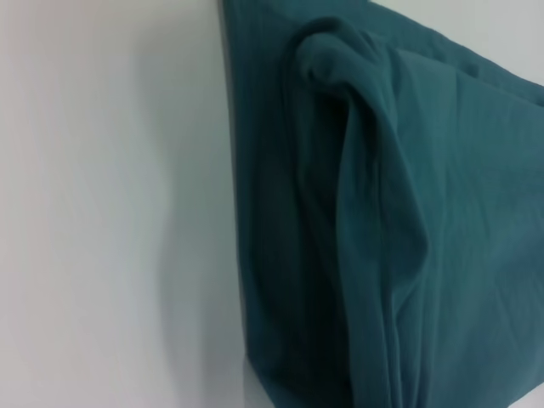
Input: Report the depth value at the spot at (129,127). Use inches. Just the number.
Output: 7.0
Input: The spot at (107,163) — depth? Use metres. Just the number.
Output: 0.171
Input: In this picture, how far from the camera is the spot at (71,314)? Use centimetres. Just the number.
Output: 16.3
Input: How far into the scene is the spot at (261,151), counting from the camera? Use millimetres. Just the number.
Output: 216
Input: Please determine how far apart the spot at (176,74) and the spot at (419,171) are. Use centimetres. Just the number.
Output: 15.0
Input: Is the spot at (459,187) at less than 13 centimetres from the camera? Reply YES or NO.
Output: NO.
